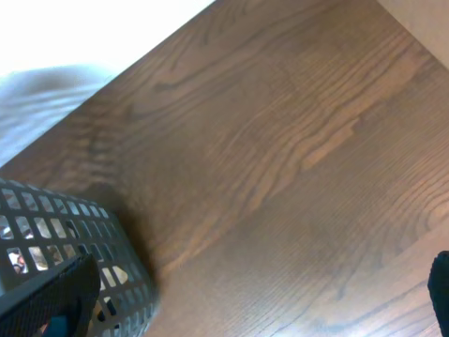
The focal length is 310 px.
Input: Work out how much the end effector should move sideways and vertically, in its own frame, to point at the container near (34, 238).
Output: Left 23.2 centimeters, then down 11.8 centimeters.
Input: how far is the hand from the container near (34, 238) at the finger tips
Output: 31.1 centimeters.
